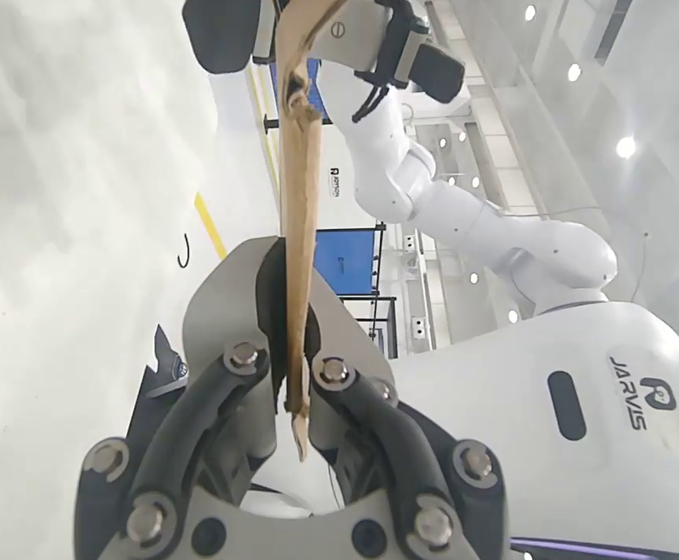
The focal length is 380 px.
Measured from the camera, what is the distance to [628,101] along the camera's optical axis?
4262mm

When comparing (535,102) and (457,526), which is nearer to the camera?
(457,526)

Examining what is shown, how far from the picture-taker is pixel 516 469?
0.396m

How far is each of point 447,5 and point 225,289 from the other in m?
7.928

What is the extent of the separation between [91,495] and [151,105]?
44.5 centimetres

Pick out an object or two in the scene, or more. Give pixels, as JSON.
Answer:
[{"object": "cardboard", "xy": [300, 190]}]

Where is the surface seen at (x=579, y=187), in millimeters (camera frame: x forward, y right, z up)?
(4953, 3001, 1166)

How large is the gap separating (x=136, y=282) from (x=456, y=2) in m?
7.722

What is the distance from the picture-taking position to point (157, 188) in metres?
0.420

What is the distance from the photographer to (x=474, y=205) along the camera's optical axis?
59.1cm

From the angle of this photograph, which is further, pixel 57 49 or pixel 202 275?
pixel 202 275

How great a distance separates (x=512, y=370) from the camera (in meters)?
0.449

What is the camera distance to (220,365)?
0.085 m

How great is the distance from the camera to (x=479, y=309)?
5321 mm

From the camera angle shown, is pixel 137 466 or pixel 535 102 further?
pixel 535 102

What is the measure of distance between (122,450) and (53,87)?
0.306m

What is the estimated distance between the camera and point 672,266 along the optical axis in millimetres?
4058

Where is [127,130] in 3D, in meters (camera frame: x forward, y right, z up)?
(0.352, -0.214, 0.152)
